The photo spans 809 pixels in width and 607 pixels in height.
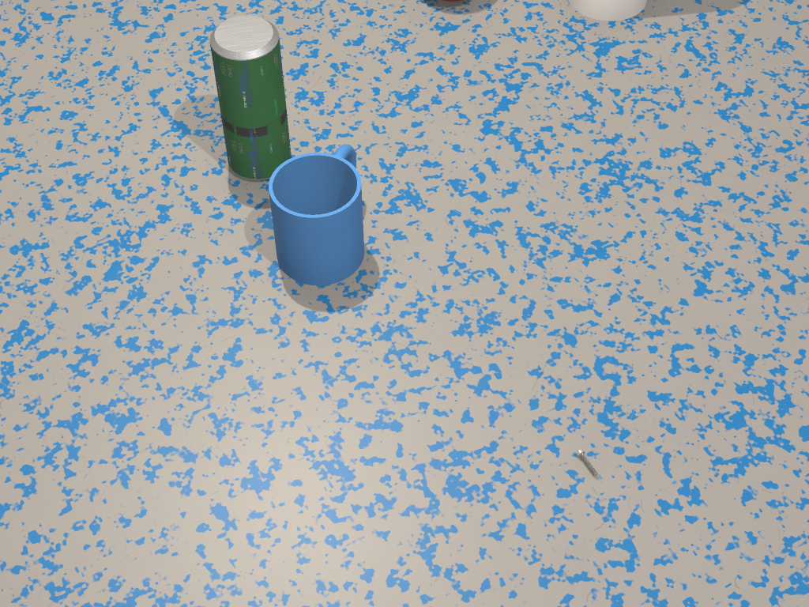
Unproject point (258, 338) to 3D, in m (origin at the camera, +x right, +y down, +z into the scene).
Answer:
(-0.109, 0.026, 0.968)

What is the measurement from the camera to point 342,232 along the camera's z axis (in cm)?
96.6

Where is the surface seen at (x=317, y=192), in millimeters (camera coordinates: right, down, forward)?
(-68, -87, 1018)

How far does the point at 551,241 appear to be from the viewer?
1030 millimetres

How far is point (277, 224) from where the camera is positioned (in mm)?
972

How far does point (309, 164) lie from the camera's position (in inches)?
39.13

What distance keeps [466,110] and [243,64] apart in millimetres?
233

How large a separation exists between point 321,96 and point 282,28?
0.106m

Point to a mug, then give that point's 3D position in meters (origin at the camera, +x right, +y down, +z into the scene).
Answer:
(319, 236), at (-0.063, -0.050, 0.960)

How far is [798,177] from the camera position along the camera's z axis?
1075mm

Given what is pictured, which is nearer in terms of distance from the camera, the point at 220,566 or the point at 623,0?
the point at 220,566

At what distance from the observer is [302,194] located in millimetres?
1015

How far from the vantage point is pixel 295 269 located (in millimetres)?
994

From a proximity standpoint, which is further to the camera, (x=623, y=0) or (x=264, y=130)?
(x=623, y=0)

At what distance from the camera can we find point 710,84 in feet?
3.779

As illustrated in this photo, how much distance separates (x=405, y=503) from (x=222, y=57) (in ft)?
1.198

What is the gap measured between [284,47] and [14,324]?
377 millimetres
